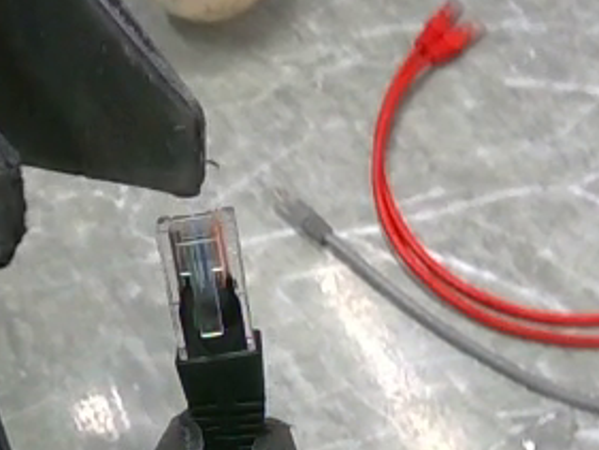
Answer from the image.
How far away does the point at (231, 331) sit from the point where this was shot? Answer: 0.125 m
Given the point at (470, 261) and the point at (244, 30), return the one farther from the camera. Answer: the point at (244, 30)
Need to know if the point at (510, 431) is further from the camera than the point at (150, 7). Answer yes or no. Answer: no
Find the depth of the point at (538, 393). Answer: 0.439 m
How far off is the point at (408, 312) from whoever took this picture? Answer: 0.469 m
